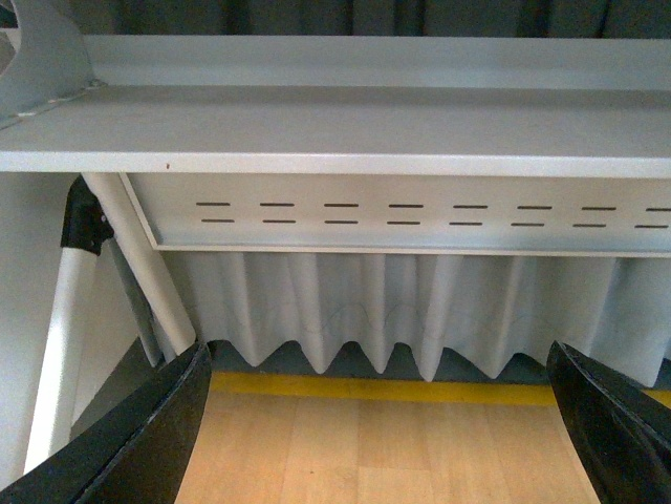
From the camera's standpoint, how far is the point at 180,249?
604 millimetres

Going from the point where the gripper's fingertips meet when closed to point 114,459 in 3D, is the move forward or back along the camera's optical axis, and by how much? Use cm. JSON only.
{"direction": "back", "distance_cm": 3.7}

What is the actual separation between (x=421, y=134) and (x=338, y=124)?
8.9cm

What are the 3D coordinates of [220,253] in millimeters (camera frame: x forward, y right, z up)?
(716, -196, 8)

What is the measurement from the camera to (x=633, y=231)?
0.598m

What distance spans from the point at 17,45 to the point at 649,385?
3.185 ft

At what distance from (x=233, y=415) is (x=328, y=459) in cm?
18.6

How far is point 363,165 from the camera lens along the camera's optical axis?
1.199 ft

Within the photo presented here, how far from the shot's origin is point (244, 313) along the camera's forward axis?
74.3 cm

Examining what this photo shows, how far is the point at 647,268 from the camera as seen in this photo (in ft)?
2.144

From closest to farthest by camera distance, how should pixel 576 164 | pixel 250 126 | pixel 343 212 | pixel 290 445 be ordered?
pixel 576 164
pixel 250 126
pixel 343 212
pixel 290 445

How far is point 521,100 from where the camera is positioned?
1.744 ft

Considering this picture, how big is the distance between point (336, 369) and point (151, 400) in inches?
30.21

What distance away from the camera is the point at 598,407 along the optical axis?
0.080 m

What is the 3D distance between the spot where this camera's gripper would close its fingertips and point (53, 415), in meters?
0.498

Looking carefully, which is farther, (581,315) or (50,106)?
(581,315)

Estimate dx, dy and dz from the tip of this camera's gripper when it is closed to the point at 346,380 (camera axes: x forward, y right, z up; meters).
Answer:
(0.697, 0.013, -0.212)

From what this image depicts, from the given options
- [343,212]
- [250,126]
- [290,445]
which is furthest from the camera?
[290,445]

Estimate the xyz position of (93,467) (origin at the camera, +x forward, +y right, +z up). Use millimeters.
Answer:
(63, -36, -32)

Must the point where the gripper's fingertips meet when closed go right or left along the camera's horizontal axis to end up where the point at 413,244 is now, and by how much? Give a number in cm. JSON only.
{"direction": "right", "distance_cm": 10.9}

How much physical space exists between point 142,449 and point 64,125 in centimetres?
45.5

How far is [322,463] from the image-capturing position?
0.673 meters

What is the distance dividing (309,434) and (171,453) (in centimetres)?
68.5

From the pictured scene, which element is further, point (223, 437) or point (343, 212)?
point (223, 437)

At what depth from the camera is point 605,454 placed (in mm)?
79

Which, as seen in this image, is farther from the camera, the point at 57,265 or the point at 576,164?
the point at 57,265

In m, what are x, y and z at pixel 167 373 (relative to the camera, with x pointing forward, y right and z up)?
(0.084, -0.034, -0.023)
